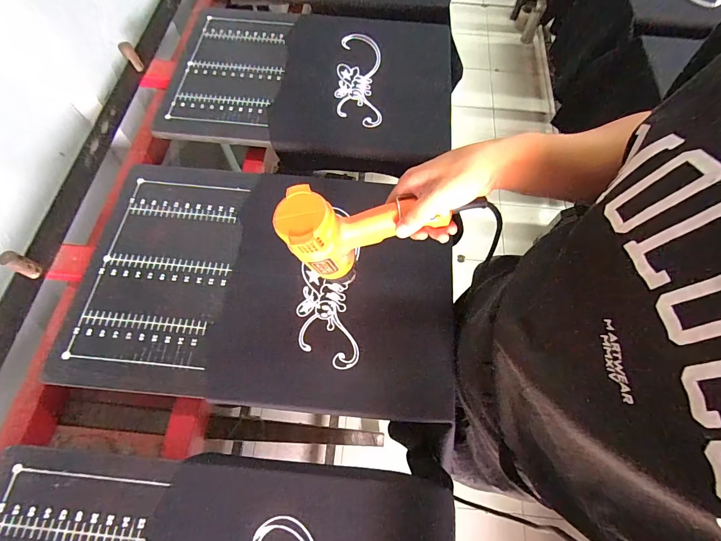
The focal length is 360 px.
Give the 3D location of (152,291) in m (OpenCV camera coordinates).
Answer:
(-0.334, 0.033, 0.577)

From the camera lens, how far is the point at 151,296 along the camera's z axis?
574 mm

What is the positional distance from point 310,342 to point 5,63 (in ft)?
2.361

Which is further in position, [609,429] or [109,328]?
[109,328]

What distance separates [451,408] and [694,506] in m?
0.322

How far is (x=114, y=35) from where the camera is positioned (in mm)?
755

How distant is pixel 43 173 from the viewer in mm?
716

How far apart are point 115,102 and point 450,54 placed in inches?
29.17

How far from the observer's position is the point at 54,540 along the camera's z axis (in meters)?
0.440

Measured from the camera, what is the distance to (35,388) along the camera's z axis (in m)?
0.569

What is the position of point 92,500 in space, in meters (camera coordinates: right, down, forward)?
(-0.344, 0.294, 0.459)

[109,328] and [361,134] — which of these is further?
[361,134]

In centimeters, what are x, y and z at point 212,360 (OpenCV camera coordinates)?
(-22.1, 13.4, 53.6)

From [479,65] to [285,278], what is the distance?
224.7 centimetres

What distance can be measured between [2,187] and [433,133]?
824mm

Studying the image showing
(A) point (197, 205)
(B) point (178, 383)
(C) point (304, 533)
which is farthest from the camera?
(A) point (197, 205)

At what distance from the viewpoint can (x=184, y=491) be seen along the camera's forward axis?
461mm

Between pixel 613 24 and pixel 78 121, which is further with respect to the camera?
pixel 613 24

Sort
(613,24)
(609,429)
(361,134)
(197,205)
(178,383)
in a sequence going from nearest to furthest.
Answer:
(609,429), (178,383), (197,205), (361,134), (613,24)

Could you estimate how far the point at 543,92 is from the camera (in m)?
2.180

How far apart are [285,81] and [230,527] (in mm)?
812

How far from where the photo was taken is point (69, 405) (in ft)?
2.007

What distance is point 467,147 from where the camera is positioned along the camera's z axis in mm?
360
